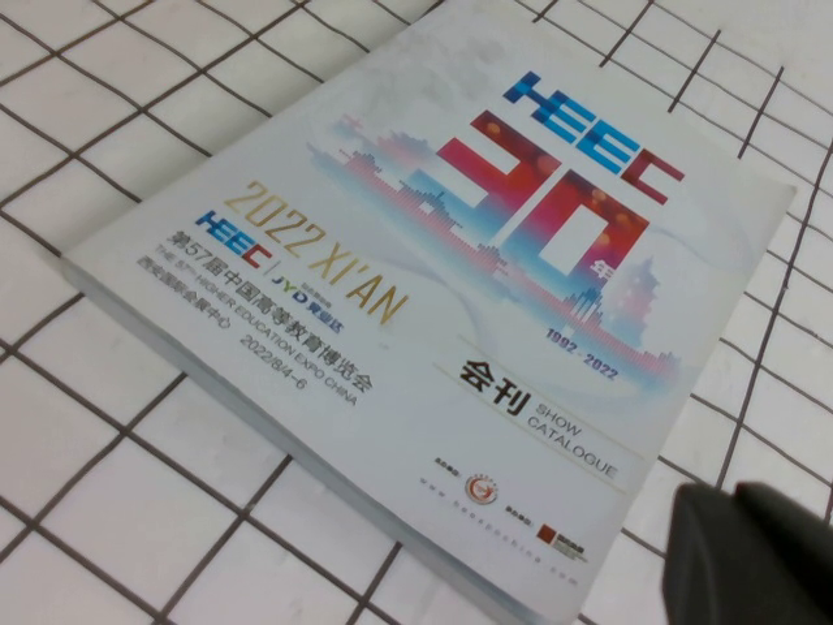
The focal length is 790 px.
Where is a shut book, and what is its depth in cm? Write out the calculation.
Pixel: (428, 300)
Edge pixels: (279, 115), (672, 426)
Apparent size = √((672 − 279)² + (426 − 115)²) = 501 px
Physical size ≈ 21.0 cm
Depth = focal length × physical size / apparent size = 790 × 21.0 / 501 = 33.1 cm
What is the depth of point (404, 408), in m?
0.283
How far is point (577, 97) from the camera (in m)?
0.420
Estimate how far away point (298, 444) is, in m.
0.269
